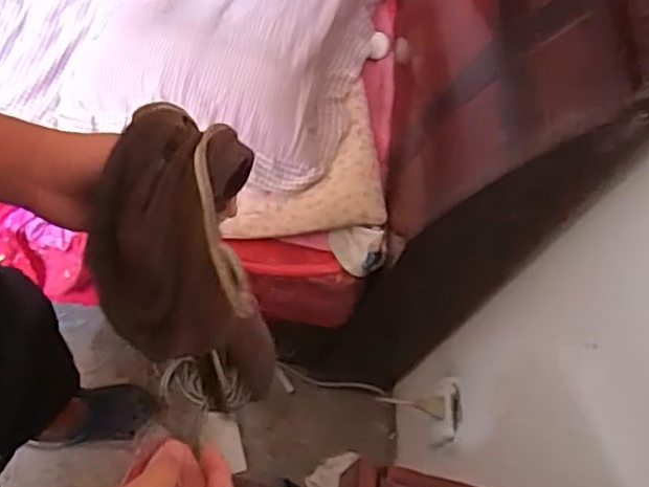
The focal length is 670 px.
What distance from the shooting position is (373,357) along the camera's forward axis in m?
1.193

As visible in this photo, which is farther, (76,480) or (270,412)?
(270,412)

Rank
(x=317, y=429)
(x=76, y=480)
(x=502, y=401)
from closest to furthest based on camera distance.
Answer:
1. (x=502, y=401)
2. (x=76, y=480)
3. (x=317, y=429)

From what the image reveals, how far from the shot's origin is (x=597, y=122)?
0.644 meters

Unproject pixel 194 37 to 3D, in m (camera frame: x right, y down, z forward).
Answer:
(-0.200, -0.318, 0.990)

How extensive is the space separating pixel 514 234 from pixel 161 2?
0.639 meters

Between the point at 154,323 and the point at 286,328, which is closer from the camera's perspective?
the point at 154,323

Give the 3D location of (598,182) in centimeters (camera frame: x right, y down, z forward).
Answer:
(26.3, -6.3, 71.3)

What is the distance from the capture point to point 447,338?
1.074 metres

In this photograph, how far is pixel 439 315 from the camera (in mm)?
1037

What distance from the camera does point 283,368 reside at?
4.417 feet

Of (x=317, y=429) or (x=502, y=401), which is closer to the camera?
(x=502, y=401)

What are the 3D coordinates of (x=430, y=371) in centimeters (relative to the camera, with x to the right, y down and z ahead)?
(15.3, 19.0, 108.8)

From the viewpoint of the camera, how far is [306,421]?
1323mm

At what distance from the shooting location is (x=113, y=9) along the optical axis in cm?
105.0

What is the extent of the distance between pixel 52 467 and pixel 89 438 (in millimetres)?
82

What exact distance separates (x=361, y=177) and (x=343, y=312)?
0.202m

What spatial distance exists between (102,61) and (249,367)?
600mm

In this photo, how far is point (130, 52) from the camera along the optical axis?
0.998 m

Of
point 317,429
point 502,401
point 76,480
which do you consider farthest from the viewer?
point 317,429

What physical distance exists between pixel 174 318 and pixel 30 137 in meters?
0.151

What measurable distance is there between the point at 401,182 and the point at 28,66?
24.42 inches

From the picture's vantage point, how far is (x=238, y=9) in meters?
1.030
